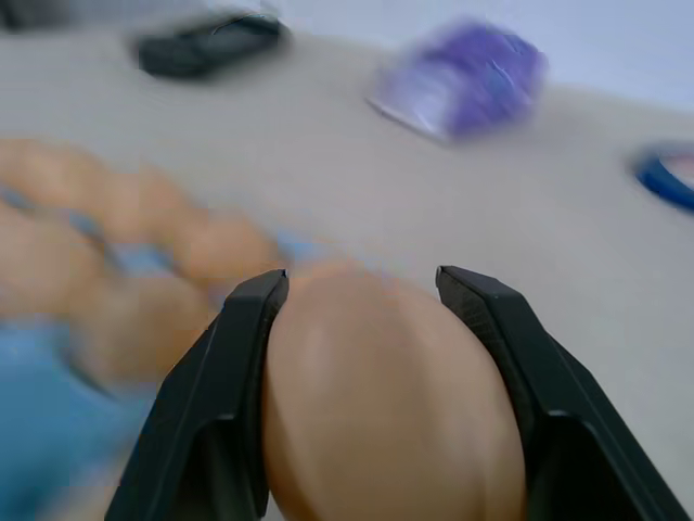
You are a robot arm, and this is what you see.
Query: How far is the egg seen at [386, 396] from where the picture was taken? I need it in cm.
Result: ~6.0 centimeters
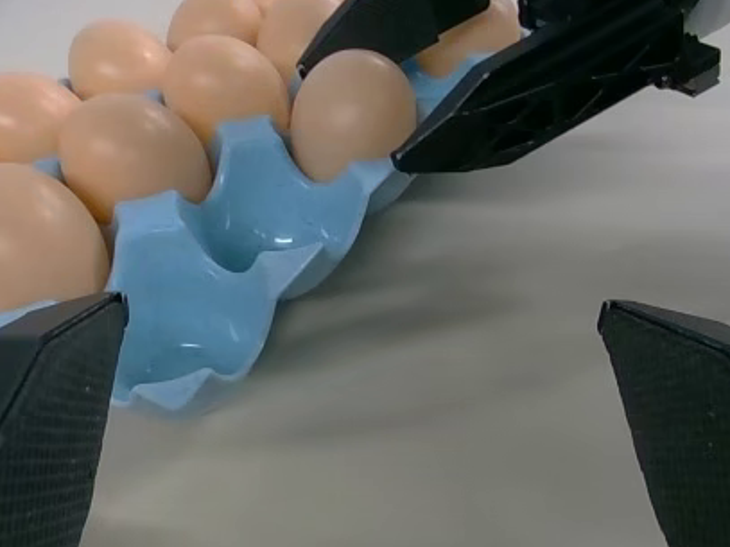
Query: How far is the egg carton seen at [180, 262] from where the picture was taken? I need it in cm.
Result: ~18.0 centimeters
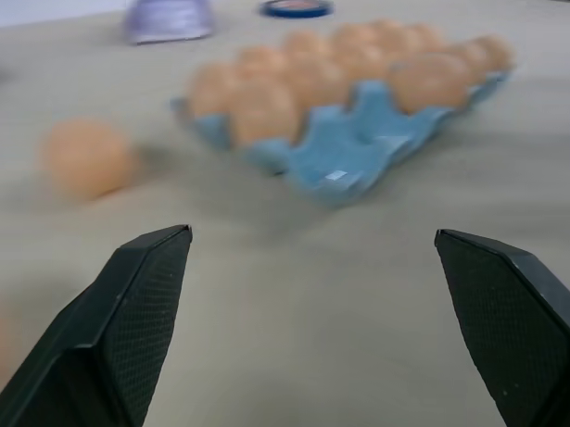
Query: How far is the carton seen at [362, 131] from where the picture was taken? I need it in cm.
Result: ~21.1 centimeters
